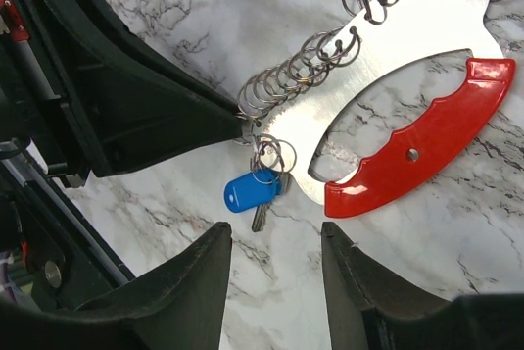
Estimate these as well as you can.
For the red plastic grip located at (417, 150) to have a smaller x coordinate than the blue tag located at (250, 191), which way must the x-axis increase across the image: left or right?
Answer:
left
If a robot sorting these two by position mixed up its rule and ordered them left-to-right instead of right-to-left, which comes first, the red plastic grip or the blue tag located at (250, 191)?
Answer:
the blue tag
